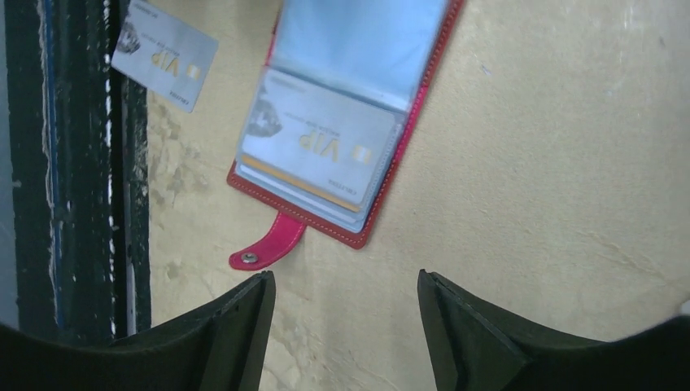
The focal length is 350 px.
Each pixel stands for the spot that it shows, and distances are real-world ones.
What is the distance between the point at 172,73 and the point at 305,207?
0.471ft

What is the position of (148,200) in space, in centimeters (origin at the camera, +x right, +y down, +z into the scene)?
(-15.9, 0.1, 27.5)

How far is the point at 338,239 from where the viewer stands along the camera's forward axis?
0.218 metres

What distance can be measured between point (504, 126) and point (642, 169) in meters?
0.067

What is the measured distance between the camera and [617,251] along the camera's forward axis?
17.5 centimetres

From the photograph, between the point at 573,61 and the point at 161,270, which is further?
the point at 161,270

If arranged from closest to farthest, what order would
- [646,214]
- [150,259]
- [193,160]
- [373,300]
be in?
[646,214]
[373,300]
[193,160]
[150,259]

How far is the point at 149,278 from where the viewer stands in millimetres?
281

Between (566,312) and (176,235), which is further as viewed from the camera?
(176,235)

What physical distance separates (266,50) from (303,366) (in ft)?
0.698

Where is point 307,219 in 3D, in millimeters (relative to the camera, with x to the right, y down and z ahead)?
(-27, 12, 221)

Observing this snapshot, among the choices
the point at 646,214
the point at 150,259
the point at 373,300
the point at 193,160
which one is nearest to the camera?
the point at 646,214

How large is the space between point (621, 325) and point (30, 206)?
441 millimetres

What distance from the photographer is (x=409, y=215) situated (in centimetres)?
20.7

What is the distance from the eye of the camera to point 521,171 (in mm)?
186

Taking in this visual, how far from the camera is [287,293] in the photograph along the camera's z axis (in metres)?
0.239

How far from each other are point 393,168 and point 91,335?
0.978 feet

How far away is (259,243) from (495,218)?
0.141 m

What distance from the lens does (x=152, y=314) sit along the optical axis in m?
0.283

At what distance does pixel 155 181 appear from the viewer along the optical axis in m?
0.268

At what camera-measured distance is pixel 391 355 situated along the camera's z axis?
219mm

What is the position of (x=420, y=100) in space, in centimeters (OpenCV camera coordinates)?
(3.8, -5.5, 19.6)
